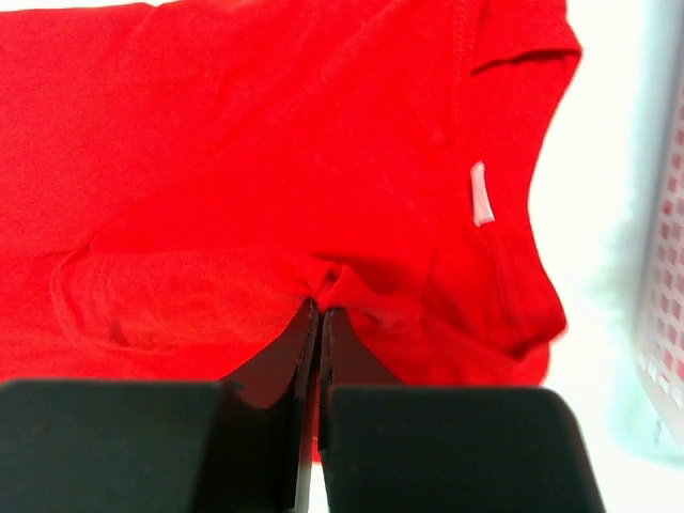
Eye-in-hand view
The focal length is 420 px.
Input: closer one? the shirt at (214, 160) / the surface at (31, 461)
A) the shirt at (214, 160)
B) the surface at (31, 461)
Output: B
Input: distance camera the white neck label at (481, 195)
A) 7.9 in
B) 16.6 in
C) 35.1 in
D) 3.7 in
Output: A
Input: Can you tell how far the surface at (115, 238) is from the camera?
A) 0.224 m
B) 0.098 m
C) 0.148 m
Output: A
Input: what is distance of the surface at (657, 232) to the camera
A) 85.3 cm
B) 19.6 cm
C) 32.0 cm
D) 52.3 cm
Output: B
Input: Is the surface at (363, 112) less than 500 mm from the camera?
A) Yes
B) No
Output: A
